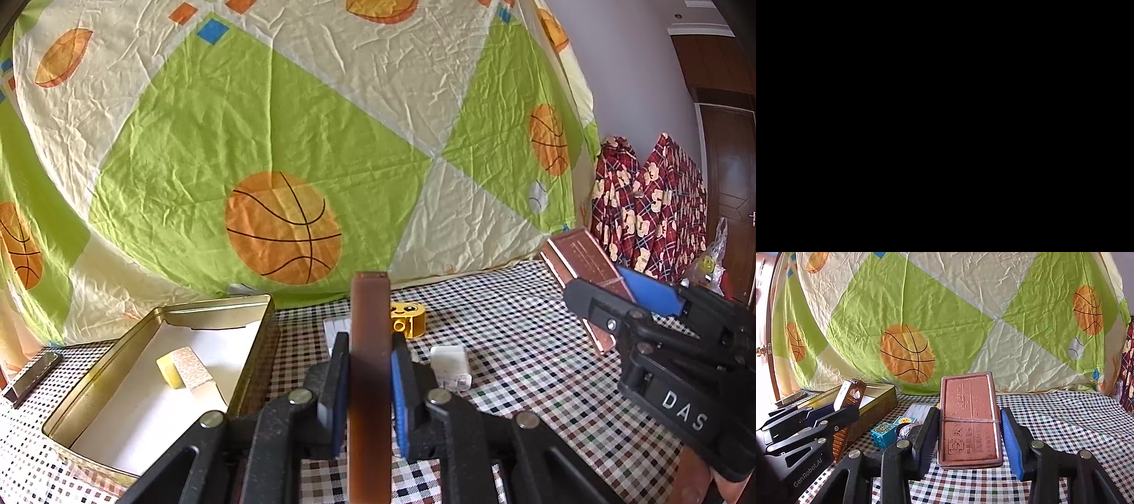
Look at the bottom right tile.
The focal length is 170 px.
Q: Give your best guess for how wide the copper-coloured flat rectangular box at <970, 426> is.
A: 4.1 centimeters.
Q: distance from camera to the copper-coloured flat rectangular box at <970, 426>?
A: 10.7 centimeters.
